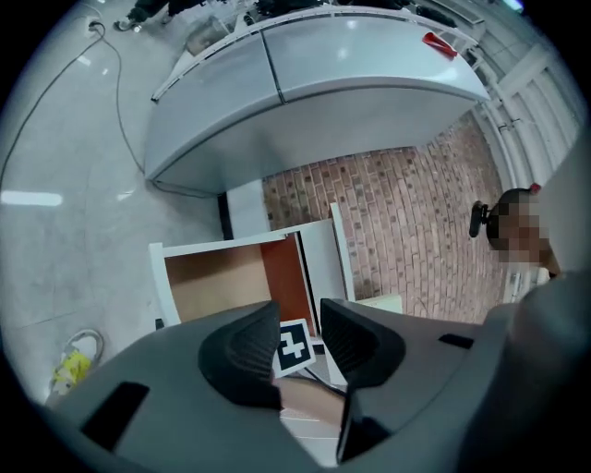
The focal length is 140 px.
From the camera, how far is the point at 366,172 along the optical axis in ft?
2.567

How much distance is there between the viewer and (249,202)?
0.927m

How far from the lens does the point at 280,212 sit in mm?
895

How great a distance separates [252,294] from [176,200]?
68.6 cm

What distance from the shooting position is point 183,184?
614 mm

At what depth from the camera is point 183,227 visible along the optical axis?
63.9 cm

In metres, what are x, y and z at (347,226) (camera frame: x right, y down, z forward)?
(0.308, -0.045, 0.819)

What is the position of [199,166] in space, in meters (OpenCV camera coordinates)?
(-0.442, -0.308, 0.525)

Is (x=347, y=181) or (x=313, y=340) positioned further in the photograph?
(x=347, y=181)

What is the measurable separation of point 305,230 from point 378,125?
0.585 m

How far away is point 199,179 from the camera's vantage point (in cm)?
63.9

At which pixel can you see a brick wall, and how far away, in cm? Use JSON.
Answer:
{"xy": [407, 212], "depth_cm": 74.0}

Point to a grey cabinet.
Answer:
(306, 83)

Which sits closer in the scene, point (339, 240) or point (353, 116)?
point (339, 240)

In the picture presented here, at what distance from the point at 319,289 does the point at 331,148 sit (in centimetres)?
67.1

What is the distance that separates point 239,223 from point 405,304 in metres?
1.294

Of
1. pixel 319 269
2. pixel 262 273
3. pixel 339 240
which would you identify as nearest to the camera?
pixel 339 240

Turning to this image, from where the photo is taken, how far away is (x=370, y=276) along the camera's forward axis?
800mm

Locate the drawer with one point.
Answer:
[222, 283]

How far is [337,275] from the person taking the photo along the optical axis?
31.4 cm
